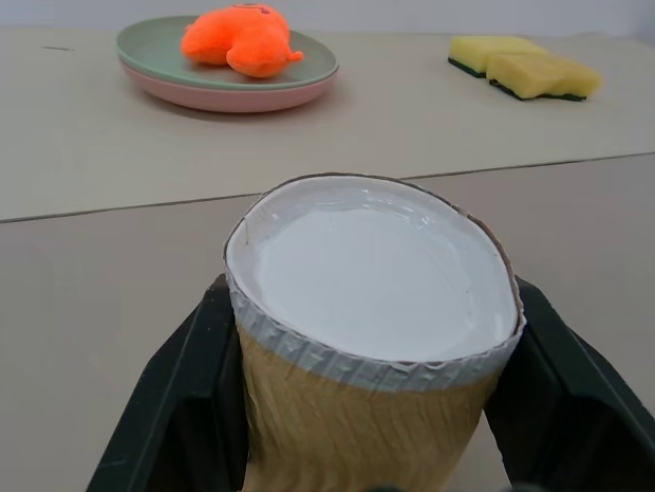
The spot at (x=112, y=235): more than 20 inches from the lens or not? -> no
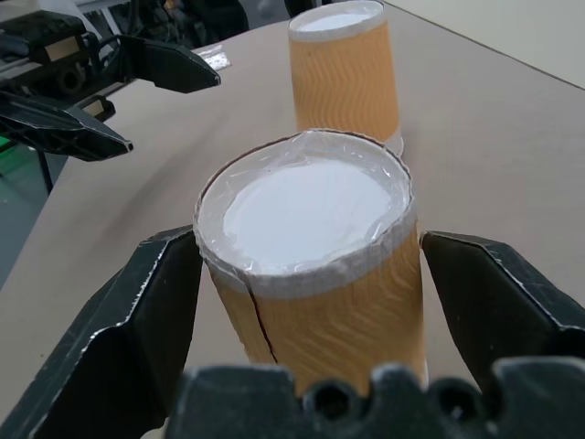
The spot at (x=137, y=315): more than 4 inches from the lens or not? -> no
